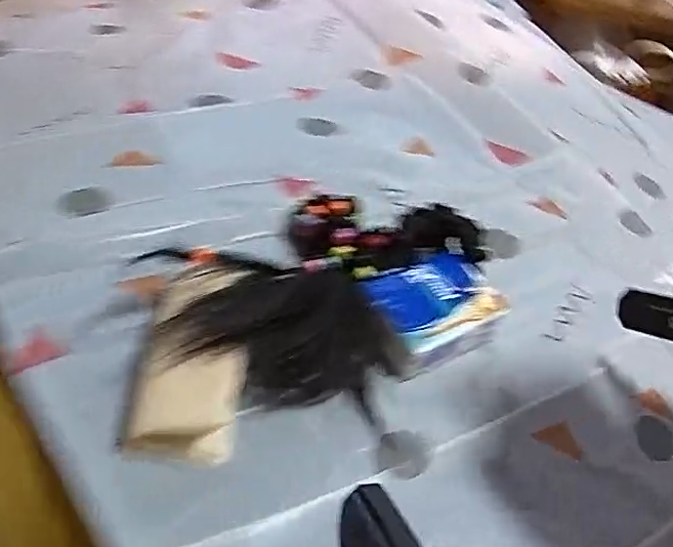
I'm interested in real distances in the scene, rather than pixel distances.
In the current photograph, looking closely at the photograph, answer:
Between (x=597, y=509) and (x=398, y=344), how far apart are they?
13.8cm

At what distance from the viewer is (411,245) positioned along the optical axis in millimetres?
364

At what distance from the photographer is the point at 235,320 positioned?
0.28m

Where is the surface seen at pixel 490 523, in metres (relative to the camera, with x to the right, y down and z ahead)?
(0.077, 0.112, 0.273)

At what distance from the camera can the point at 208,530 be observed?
24.1cm

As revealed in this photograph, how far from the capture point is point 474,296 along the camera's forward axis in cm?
34.9

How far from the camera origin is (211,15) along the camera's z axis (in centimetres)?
62.6

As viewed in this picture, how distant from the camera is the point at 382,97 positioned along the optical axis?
546 millimetres

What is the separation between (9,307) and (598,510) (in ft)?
1.08

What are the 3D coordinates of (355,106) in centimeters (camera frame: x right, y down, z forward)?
(2.1, -14.3, 53.3)

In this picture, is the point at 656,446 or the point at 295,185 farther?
the point at 295,185

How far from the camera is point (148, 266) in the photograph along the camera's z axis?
0.35 metres

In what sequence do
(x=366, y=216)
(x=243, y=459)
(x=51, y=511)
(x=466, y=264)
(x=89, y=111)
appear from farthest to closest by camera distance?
(x=89, y=111), (x=366, y=216), (x=466, y=264), (x=243, y=459), (x=51, y=511)

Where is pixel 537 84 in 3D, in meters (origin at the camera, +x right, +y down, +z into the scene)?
(0.219, -0.194, 0.620)

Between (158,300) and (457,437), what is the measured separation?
6.82 inches

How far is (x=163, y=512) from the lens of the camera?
241mm

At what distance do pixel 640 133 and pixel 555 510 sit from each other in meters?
0.48

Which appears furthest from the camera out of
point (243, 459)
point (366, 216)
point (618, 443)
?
point (366, 216)

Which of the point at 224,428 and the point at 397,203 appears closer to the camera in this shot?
the point at 224,428

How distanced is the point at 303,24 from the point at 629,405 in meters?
0.47

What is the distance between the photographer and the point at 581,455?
1.031 ft

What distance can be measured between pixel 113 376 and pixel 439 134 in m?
0.35

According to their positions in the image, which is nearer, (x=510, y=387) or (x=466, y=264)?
(x=510, y=387)
